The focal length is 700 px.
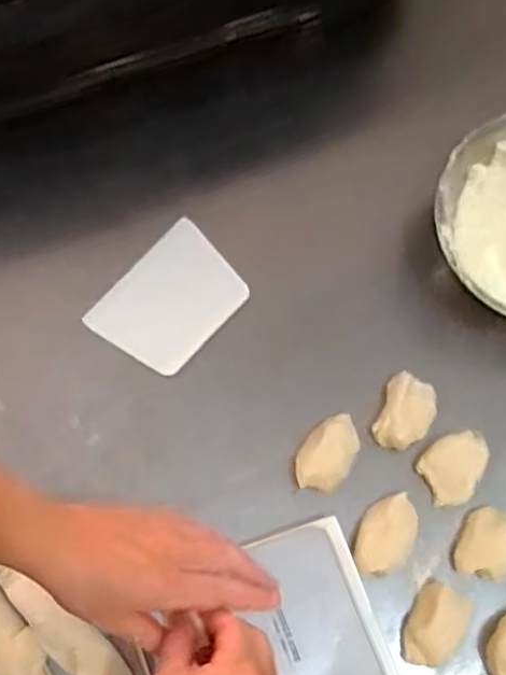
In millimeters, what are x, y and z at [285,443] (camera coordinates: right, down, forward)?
(27, 95, 609)

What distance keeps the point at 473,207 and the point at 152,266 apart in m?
0.28

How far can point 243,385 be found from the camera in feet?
2.06

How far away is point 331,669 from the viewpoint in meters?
0.51

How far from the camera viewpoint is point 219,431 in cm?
59.8

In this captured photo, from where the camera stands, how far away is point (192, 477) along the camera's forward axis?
572 millimetres

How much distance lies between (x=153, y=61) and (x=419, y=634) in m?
0.55

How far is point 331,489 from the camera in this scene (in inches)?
23.08

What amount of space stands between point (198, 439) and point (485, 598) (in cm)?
26.9

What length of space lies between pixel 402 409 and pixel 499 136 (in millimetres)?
258

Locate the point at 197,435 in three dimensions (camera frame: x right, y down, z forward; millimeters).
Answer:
(-48, 86, 591)

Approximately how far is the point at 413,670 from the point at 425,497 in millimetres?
142

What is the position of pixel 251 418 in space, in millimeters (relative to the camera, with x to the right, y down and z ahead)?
(-3, 74, 612)

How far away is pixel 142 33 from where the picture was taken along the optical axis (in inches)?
25.57

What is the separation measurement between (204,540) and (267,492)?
0.483 feet

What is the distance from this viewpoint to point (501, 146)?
26.83 inches

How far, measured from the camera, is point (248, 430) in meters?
0.61

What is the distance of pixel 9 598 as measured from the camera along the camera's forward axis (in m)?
0.50
